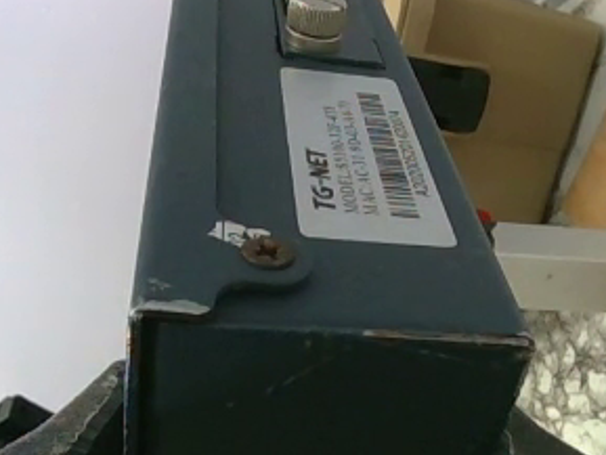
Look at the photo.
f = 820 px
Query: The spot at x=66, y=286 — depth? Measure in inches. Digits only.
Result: 37.8
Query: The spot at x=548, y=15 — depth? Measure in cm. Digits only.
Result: 65.5
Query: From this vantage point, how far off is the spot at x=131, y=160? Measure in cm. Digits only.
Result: 97.6
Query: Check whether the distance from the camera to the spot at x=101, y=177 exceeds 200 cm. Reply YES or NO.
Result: NO.
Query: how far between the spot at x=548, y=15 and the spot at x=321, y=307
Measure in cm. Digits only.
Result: 62.5
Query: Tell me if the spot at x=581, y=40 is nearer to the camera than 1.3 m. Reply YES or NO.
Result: YES.
